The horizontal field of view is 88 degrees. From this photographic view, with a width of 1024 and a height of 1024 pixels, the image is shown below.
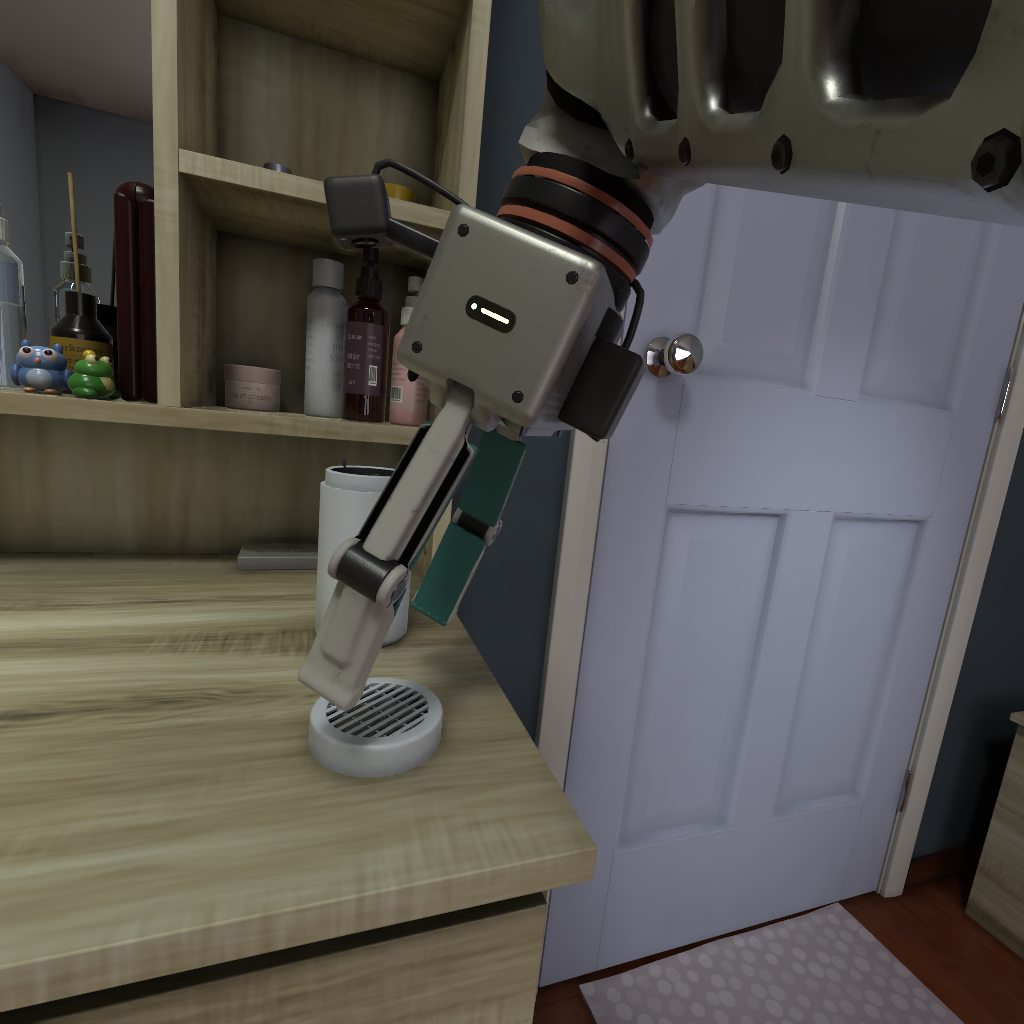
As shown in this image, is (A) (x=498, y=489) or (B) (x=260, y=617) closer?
(A) (x=498, y=489)

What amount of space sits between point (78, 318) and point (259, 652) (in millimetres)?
333

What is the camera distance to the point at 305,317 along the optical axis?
1.760ft

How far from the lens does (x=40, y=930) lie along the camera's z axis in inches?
6.34

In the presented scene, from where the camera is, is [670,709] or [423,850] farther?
[670,709]

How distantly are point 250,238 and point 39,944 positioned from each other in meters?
0.538

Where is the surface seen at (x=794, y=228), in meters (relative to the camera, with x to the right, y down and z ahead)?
(0.400, -0.402, 0.747)

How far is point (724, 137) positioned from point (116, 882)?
28.0 centimetres

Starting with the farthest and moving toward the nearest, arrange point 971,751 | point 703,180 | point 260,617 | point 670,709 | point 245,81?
point 971,751 > point 670,709 > point 245,81 > point 260,617 > point 703,180

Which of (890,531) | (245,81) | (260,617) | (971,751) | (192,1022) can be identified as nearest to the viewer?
(192,1022)

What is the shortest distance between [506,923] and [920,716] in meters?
1.193

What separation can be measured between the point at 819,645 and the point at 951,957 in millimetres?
676

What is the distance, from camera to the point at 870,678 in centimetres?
99.1

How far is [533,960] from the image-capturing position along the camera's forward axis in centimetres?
23.8

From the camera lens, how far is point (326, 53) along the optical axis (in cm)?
49.9

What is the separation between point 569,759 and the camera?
0.795m

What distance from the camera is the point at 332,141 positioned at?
20.25 inches

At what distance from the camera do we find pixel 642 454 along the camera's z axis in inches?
28.86

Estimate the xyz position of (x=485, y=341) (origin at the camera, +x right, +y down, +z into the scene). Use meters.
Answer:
(-0.009, -0.059, 0.183)

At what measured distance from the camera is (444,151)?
1.632 ft

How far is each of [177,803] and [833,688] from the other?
1.060 metres

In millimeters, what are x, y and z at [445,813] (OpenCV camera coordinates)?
(-28, 128, 225)

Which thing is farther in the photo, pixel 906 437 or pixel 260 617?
pixel 906 437
